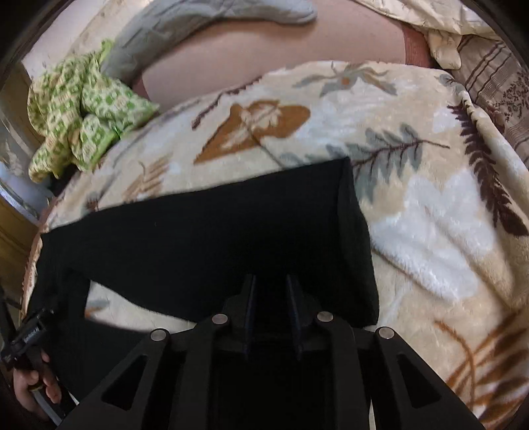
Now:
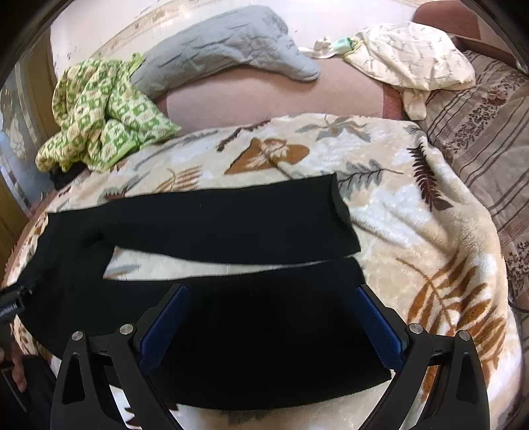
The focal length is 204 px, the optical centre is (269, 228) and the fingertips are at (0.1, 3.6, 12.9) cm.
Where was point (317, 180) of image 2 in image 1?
[319, 173]
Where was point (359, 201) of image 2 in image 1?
[388, 205]
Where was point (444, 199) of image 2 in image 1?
[515, 212]
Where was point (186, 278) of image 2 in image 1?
[144, 332]
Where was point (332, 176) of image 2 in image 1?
[342, 162]
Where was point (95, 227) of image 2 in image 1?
[69, 254]
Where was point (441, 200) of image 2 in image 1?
[512, 214]
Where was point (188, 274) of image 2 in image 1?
[150, 324]
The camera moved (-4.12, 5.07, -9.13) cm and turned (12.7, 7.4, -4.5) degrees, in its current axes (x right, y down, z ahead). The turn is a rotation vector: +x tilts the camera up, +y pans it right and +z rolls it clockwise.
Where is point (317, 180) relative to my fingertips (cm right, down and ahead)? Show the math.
In image 1: (319, 173)
Lens distortion: small
With the camera's turn undone = (319, 173) rotated by (-12.7, -7.4, 4.5) degrees = (293, 223)
Parallax in y = 223 − 180 = 43 px
Pixels from centre = 223 − 228 = -5 px
Depth = (focal length × move down − pixels from centre × move ahead) ÷ parallax = (204 × 5.07 − (-5) × (-9.13)) ÷ 43 = (1034.28 − 45.65) ÷ 43 = 988.63 ÷ 43 = 23.0 cm
Right of the camera ≈ 5.6 cm
Down from the camera ≈ -5.5 cm
From the fingertips = (right, down, depth) − fingertips = (5.6, -5.5, 23.0) − (0.1, 3.6, 12.9) = (5.5, -9.1, 10.1) cm
Between the fingers? no
